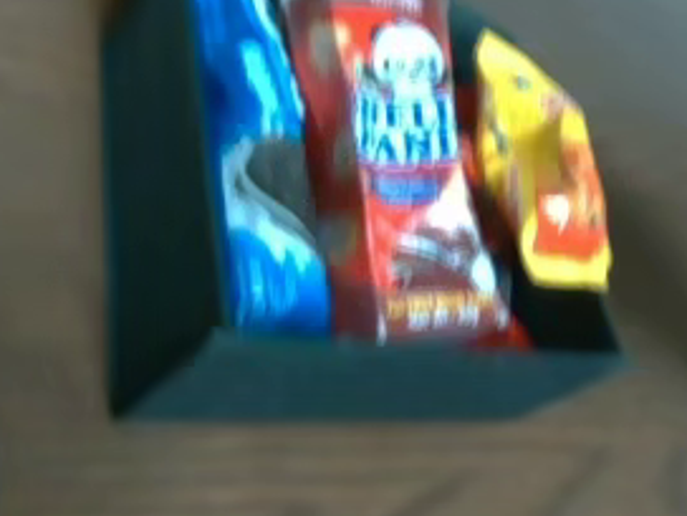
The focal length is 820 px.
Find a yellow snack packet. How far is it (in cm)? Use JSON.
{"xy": [534, 145], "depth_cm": 36.6}
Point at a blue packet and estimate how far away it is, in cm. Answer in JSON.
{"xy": [281, 302], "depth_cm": 25.8}
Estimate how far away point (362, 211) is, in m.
0.281
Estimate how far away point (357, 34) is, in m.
0.307
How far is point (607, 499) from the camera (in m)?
0.422
